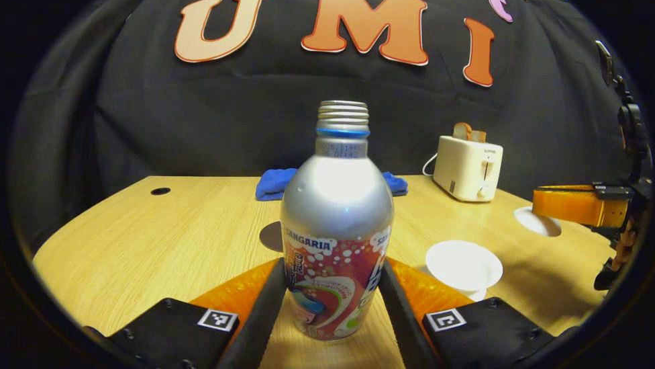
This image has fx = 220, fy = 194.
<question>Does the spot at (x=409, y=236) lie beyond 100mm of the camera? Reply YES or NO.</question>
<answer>YES</answer>
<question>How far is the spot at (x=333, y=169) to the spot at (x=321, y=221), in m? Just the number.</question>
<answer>0.027</answer>
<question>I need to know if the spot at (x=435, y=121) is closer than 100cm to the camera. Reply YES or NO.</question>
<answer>YES</answer>
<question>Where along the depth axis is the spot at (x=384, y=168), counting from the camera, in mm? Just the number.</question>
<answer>622</answer>
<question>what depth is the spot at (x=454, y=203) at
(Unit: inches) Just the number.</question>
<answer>17.4</answer>
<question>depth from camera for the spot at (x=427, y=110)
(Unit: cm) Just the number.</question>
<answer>55.3</answer>
